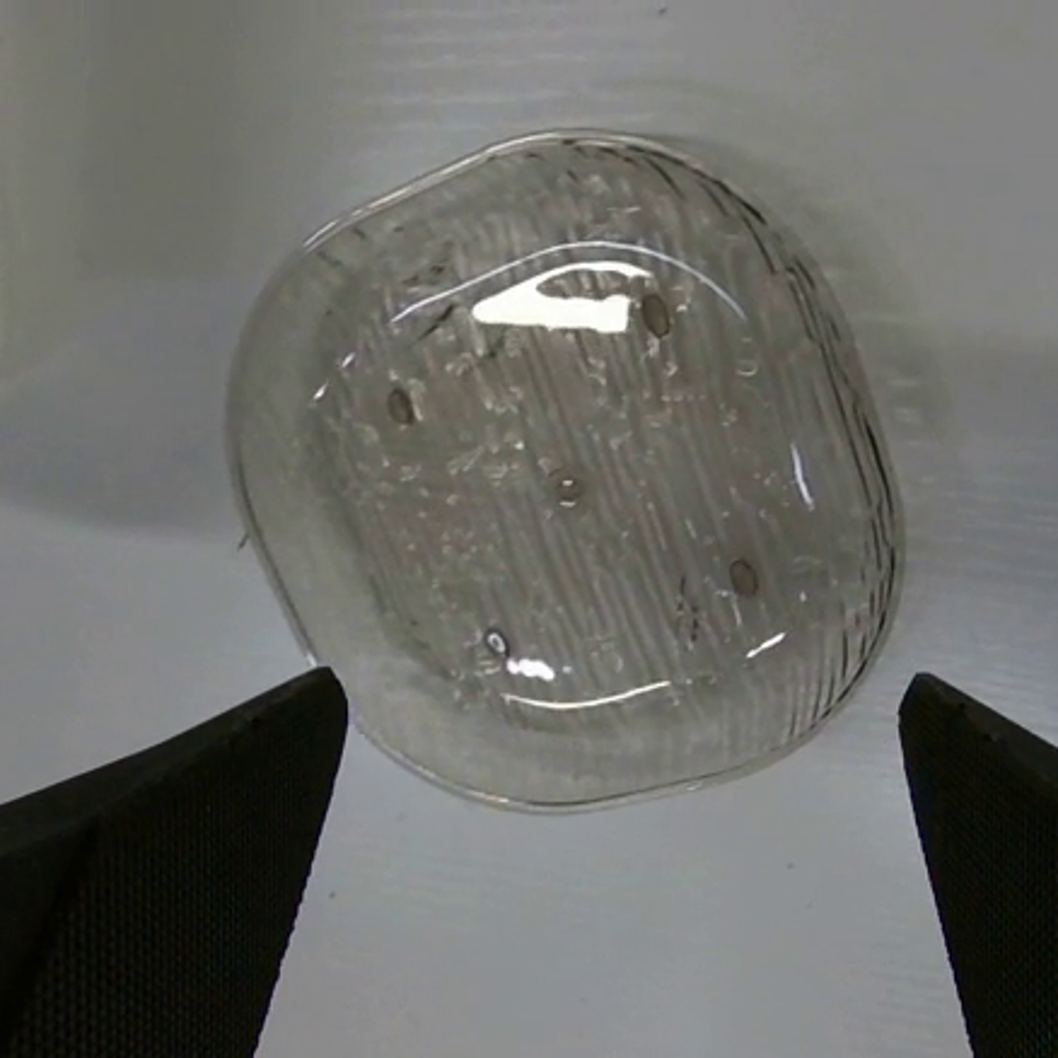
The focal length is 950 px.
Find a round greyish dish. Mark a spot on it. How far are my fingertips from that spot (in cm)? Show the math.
Where the fingertips would meet: pixel (619, 695), depth ~ 14.9 cm
Round greyish dish: pixel (564, 469), depth ~ 22.2 cm
Forward = object depth - fingertip depth = 22.2 - 14.9 = 7.3 cm
Right of the fingertips ~ -1.6 cm
Down from the fingertips ~ -4.3 cm
Straight-line distance = sqrt(forward**2 + right**2 + down**2) = sqrt(7.3**2 + (-1.6)**2 + (-4.3)**2) = 8.6 cm
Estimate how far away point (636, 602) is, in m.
0.23
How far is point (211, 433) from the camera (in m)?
0.24
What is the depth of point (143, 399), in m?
0.24
